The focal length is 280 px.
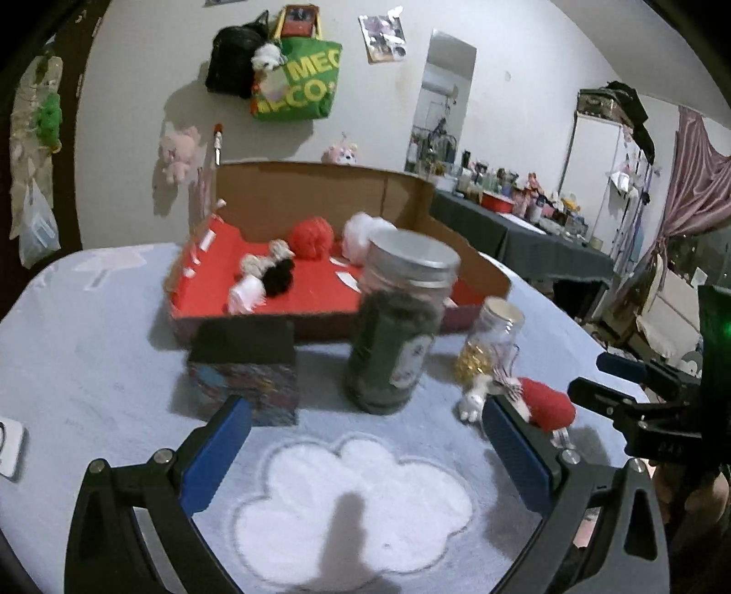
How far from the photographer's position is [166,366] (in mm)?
195

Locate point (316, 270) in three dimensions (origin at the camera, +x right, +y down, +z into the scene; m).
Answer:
(-0.068, -0.063, 0.380)

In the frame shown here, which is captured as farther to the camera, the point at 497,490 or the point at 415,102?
the point at 415,102

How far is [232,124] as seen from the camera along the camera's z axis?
2.983 ft

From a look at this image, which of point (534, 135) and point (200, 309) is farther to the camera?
point (534, 135)

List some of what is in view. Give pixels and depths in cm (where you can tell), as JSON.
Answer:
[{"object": "phone", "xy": [9, 446]}, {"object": "black box", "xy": [245, 361], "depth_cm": 14.4}, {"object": "black pom", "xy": [279, 277], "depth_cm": 30.6}]

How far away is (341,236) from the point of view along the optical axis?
47.5cm

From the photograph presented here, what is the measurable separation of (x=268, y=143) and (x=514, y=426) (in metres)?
1.328

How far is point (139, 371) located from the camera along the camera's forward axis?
7.17 inches

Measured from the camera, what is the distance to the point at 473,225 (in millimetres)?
986

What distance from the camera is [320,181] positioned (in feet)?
1.341

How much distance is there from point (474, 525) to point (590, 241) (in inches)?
74.75

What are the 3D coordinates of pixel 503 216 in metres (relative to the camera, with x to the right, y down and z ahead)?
(0.594, -0.431, 1.050)

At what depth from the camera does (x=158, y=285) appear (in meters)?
0.289

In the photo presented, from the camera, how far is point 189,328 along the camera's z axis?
207 mm

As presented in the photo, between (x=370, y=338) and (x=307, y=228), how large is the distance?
0.261 metres

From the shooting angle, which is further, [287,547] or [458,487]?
[458,487]

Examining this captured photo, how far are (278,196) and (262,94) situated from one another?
0.772 metres
